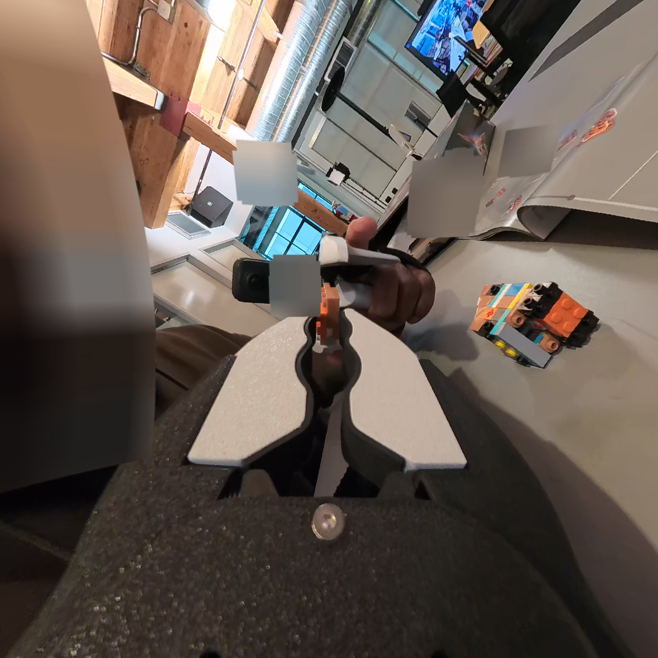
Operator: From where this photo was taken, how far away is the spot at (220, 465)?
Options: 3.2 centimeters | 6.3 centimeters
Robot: 6.3 centimeters
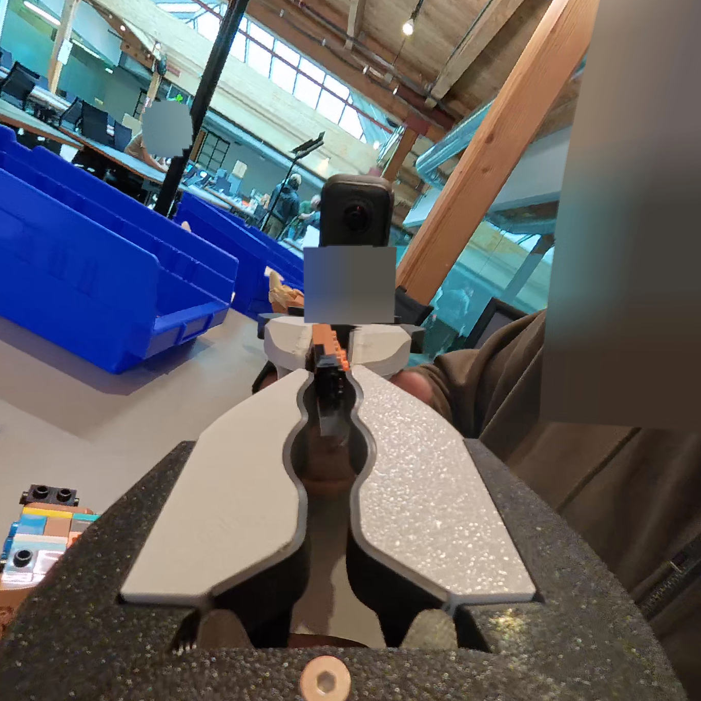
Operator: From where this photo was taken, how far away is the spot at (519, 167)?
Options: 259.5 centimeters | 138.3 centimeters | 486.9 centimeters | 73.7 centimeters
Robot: 486.9 centimeters
